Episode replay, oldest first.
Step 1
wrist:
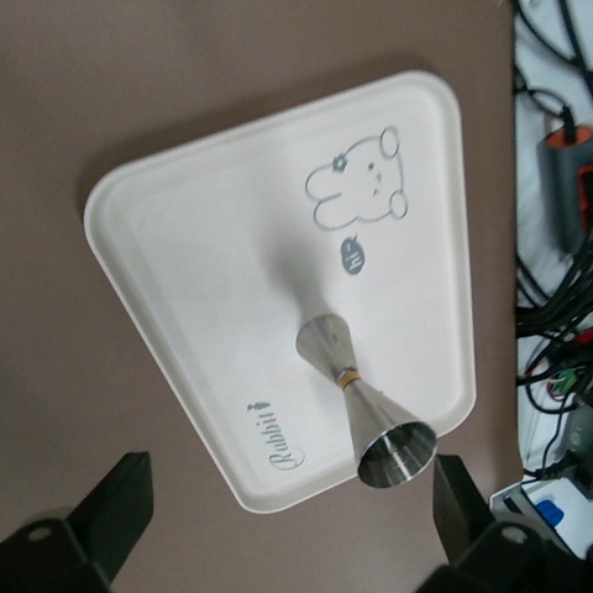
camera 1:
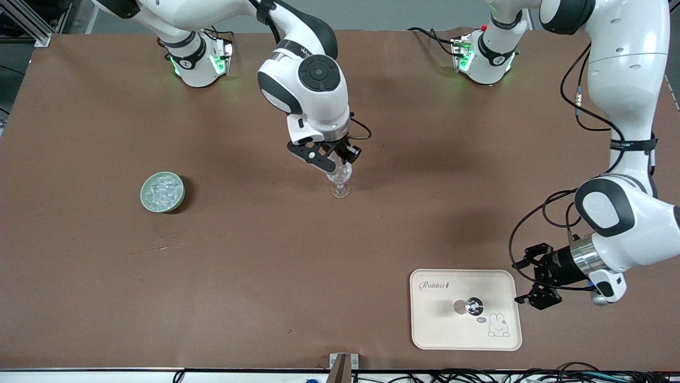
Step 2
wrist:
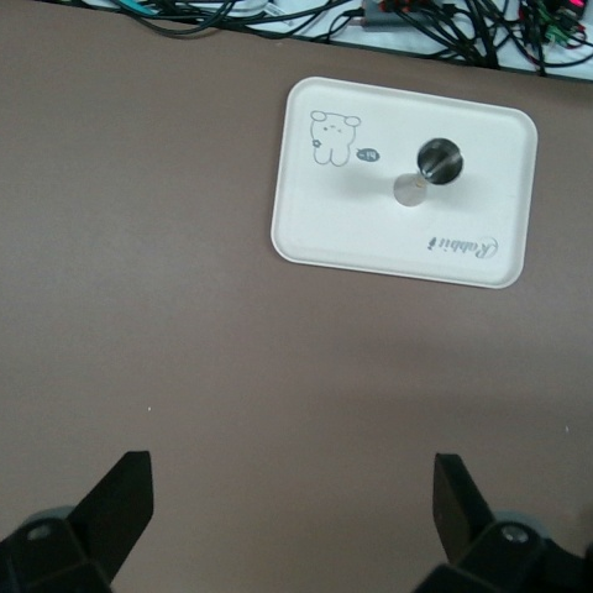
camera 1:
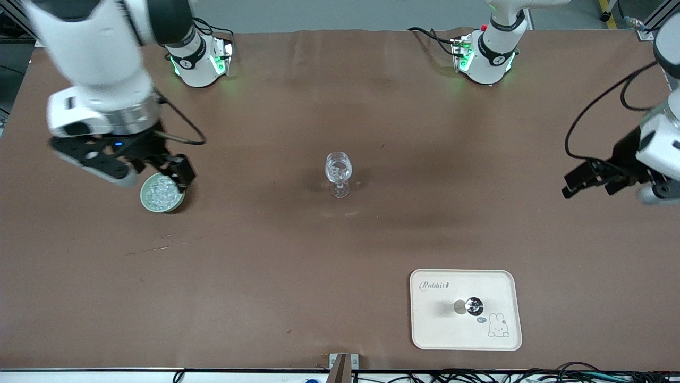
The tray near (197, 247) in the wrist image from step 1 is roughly 22.2 centimetres across.
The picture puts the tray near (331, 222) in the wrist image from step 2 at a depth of 57.3 centimetres.
